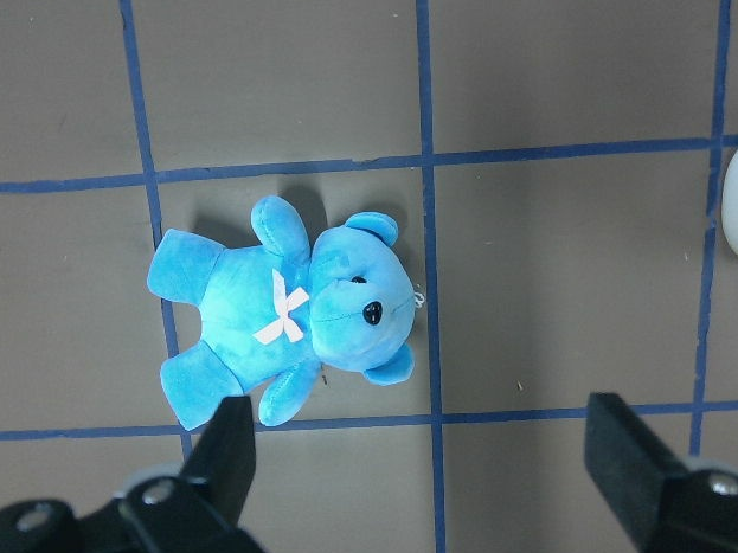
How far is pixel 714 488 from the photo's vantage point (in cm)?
10.3

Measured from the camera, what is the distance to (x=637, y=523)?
0.382 ft

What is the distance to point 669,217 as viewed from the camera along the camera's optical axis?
459 millimetres

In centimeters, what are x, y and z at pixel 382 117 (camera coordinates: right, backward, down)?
(1.1, -45.4, -13.2)

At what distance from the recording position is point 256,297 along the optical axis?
41.9 centimetres

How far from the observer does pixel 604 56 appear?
441mm

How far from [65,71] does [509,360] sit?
451 mm

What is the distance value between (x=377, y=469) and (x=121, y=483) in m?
0.240

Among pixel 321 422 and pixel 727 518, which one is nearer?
pixel 727 518

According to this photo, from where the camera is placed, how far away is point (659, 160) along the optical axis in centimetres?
45.2

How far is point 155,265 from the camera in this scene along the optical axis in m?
0.427

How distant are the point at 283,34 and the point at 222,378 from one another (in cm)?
28.0

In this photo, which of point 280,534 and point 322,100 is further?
point 280,534

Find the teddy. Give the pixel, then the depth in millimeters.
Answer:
(287, 316), 416 millimeters

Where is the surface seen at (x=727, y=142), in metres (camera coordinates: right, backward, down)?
(0.297, -0.448, -0.111)

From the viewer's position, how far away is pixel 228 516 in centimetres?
11.8

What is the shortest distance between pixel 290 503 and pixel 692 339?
0.389 m

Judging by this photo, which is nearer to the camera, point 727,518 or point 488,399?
point 727,518
